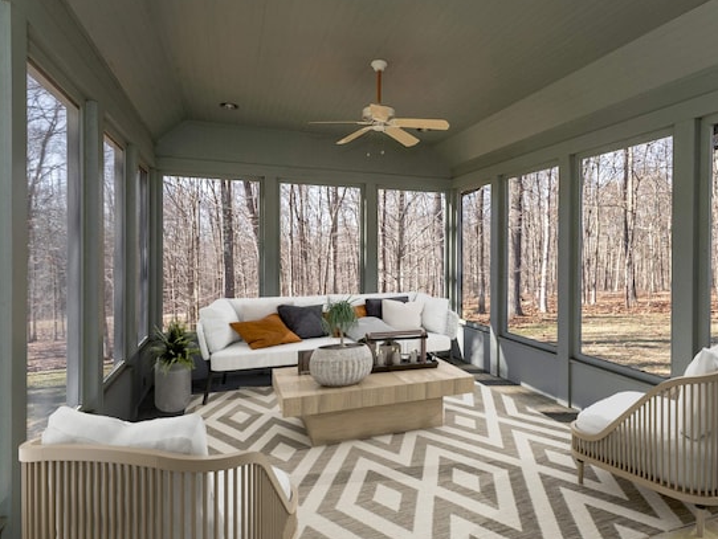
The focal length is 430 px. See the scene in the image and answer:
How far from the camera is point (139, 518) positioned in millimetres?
1238

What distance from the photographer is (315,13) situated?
8.70ft

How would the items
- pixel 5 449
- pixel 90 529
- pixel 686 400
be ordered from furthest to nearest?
pixel 686 400
pixel 5 449
pixel 90 529

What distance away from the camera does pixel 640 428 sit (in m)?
2.28

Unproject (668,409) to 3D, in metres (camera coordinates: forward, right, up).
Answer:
(2.15, 1.54, -0.70)

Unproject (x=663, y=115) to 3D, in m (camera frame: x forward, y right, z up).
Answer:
(3.12, 2.23, 1.13)

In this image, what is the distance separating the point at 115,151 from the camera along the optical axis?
3.49 meters

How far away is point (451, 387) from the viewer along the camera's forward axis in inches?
131

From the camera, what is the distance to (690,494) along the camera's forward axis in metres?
2.14

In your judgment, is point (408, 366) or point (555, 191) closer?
point (408, 366)

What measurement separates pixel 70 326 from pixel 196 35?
2.06 meters

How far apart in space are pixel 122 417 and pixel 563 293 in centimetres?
398

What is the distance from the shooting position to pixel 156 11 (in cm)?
261

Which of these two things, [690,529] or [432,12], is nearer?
[690,529]

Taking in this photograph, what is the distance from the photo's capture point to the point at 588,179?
156 inches

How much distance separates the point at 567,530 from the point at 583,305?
2295 millimetres

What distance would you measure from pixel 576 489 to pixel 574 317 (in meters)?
1.83

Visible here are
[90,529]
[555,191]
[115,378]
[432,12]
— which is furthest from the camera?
[555,191]

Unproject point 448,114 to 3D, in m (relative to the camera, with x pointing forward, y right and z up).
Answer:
(4.55, 0.96, 1.66)

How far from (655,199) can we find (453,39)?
204cm

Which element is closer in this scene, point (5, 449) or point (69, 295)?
point (5, 449)

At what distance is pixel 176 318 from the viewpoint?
16.4 ft

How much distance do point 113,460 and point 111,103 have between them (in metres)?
2.66
